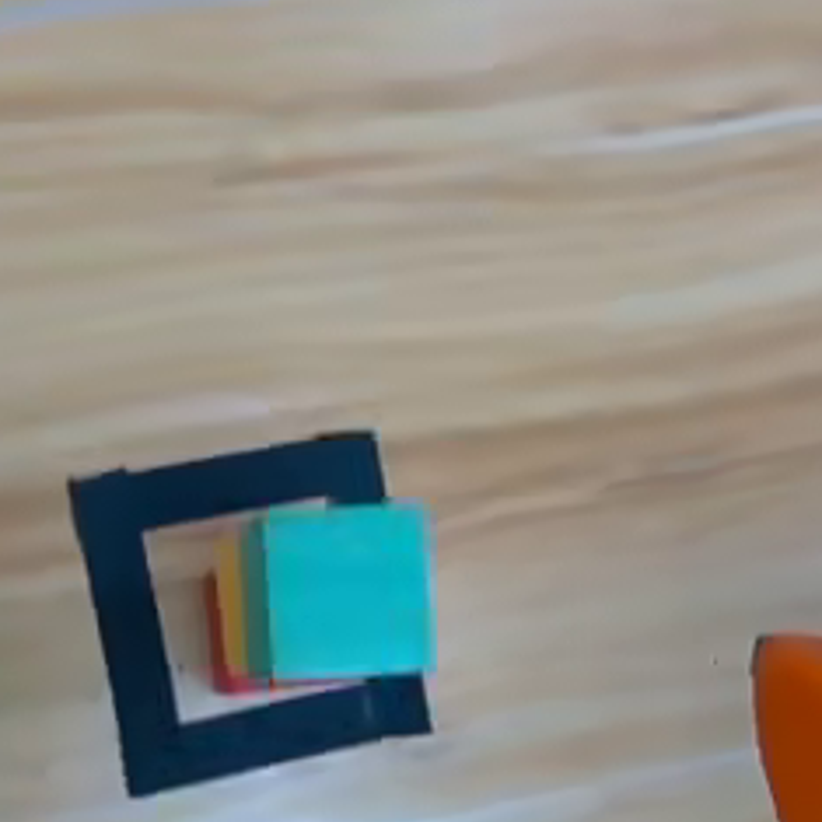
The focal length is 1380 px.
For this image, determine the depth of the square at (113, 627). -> Relative to the camera, the square at (113, 627) sits at a depth of 43.9 cm.
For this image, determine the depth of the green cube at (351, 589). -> Relative to the camera, the green cube at (351, 589) sits at a depth of 35.7 cm.
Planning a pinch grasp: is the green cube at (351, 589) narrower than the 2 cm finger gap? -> no
